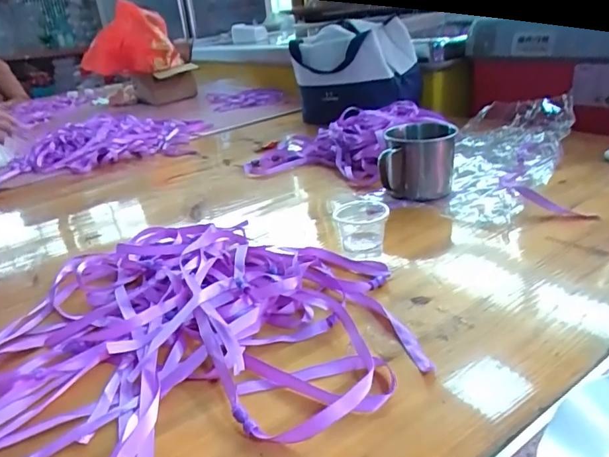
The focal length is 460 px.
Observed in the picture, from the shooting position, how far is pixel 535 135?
709 mm

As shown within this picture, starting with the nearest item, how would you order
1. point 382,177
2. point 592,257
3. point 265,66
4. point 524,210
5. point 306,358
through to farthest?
point 306,358 < point 592,257 < point 524,210 < point 382,177 < point 265,66

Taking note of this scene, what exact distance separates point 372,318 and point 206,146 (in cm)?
67.8

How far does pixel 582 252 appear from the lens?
0.440m

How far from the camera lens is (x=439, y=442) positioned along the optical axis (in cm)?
27.0

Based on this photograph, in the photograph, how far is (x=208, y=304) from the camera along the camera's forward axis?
0.373 meters

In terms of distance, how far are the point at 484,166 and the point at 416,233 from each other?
18.4cm

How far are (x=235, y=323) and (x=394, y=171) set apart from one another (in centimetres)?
30.5

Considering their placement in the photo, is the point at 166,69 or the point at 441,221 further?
the point at 166,69

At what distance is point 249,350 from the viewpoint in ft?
1.115

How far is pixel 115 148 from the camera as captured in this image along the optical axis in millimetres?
913

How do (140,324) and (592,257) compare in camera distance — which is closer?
(140,324)

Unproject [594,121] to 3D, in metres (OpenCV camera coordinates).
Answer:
(0.412, -0.153, 0.693)

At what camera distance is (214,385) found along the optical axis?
1.053 ft

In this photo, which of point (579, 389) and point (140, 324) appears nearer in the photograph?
point (579, 389)

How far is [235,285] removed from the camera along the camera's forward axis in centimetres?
40.0

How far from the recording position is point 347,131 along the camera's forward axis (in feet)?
2.454

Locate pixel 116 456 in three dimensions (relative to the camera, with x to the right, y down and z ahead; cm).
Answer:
(-11.2, 13.6, 26.8)

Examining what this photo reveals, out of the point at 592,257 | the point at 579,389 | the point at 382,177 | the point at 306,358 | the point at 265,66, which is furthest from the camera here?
the point at 265,66

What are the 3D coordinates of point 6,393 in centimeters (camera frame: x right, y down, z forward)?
(-21.6, 12.0, 32.1)

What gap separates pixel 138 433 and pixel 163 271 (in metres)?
0.178

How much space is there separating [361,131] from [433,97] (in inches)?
12.79

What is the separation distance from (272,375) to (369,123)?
1.737ft
